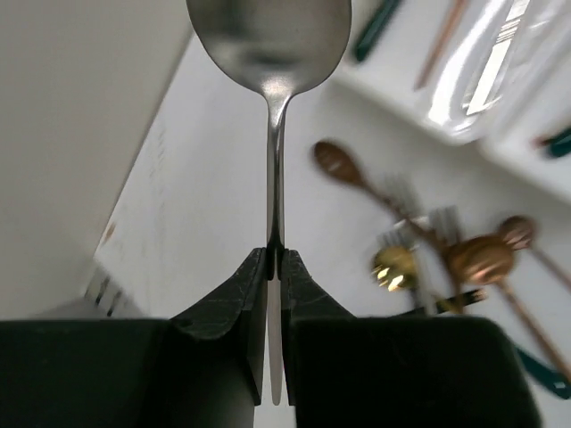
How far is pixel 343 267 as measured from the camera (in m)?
0.35

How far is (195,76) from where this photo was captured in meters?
0.39

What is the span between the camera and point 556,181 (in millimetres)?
262

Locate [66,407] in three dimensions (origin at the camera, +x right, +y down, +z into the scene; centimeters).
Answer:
(-1.9, 1.6, 2.9)

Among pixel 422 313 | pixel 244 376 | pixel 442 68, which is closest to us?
pixel 244 376

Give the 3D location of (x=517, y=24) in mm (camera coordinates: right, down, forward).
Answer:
(174, -148, 262)

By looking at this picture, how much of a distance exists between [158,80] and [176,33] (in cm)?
5.5

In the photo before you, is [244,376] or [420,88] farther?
[420,88]

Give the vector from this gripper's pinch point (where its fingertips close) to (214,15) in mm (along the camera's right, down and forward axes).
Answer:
(-18, -81, -39)

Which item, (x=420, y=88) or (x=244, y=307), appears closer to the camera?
(x=244, y=307)

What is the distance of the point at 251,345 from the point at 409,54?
0.967ft

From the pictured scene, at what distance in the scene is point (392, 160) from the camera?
315 millimetres

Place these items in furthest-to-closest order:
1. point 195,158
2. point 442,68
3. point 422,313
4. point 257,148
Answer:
point 195,158 > point 257,148 > point 422,313 > point 442,68

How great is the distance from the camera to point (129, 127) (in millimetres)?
404

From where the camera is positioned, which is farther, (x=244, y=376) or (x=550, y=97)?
(x=550, y=97)

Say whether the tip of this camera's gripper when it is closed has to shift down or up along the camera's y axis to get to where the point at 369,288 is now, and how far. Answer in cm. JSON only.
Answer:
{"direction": "down", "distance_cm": 5.1}

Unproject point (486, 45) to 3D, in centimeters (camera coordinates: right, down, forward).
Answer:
(15.6, -13.7, 27.2)

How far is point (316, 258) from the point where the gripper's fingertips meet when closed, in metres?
0.21

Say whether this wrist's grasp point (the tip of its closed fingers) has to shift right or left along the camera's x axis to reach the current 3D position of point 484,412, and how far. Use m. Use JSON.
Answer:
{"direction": "right", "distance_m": 0.022}

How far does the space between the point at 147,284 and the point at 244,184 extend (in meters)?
0.20

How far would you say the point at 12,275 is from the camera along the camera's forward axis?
1.335 feet

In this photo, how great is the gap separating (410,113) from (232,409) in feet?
0.95

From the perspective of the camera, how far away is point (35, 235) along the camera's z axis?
1.296ft

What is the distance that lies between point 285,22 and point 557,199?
26.8 centimetres

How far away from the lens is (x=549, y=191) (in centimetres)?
26.9

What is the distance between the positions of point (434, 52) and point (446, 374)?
317 mm

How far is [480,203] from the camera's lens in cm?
29.0
